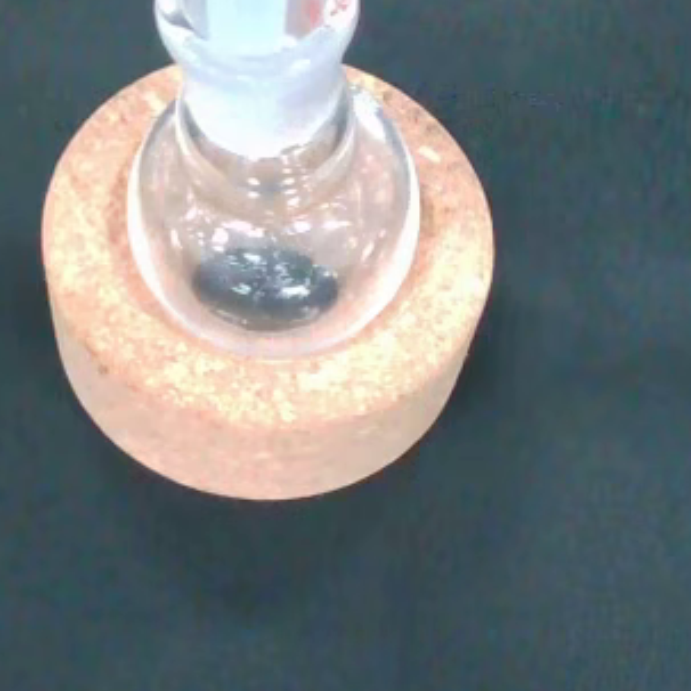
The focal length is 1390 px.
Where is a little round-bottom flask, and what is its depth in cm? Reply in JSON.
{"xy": [270, 190], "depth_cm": 22.5}
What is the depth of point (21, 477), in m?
0.250
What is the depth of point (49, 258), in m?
0.237
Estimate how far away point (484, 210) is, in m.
0.248
